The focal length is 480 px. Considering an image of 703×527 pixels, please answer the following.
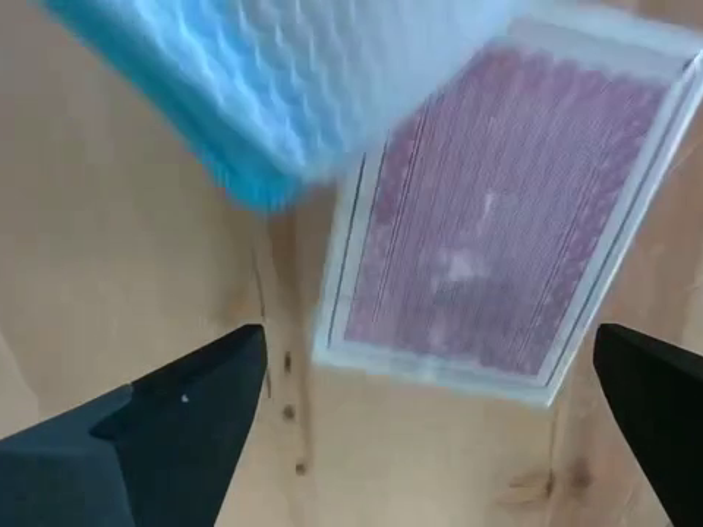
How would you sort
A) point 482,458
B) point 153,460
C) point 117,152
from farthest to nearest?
1. point 482,458
2. point 117,152
3. point 153,460

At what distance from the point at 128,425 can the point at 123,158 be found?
78 millimetres

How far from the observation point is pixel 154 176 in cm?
12.2

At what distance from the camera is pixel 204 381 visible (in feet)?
0.257

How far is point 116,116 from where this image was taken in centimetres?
11.6

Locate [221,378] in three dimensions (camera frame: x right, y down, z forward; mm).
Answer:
(-22, 20, 85)

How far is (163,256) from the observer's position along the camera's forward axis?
0.132 metres

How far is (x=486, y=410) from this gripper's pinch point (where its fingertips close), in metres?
0.051

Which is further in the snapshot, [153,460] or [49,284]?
[49,284]

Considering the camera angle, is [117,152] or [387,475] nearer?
[117,152]

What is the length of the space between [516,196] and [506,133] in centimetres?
1.5

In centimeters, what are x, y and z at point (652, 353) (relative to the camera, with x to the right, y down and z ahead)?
(5.5, 1.7, 8.3)

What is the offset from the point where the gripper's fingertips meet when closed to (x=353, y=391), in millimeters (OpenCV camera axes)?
(-18, 20, 39)

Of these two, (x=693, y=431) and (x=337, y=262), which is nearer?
(x=693, y=431)

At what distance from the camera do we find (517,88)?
0.095 meters

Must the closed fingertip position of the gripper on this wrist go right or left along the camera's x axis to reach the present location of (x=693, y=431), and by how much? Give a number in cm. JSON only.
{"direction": "right", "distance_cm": 3.7}

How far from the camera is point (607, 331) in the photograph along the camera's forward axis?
0.098 meters

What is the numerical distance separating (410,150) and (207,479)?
0.247 feet

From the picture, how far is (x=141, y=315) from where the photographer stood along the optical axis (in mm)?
141

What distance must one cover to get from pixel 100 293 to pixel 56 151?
4.0 centimetres

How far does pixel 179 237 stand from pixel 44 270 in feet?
0.136

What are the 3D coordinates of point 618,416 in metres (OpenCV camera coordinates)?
(0.055, 0.031, 0.093)

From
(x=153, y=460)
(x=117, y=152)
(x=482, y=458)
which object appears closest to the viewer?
(x=153, y=460)

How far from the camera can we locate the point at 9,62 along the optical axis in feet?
0.371

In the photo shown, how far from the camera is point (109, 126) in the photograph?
0.117m

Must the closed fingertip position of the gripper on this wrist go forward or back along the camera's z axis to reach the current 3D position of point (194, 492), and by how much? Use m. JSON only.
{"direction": "back", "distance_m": 0.031}

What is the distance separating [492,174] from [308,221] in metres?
0.047
